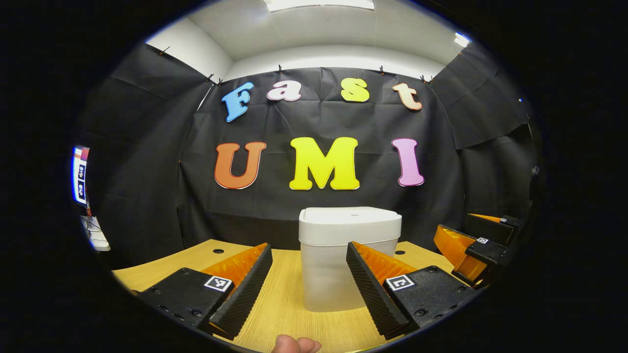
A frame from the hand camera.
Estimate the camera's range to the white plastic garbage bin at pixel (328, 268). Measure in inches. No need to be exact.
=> 8
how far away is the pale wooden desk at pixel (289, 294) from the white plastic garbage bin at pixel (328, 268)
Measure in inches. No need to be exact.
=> 9
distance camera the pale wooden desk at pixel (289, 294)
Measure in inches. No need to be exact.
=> 12
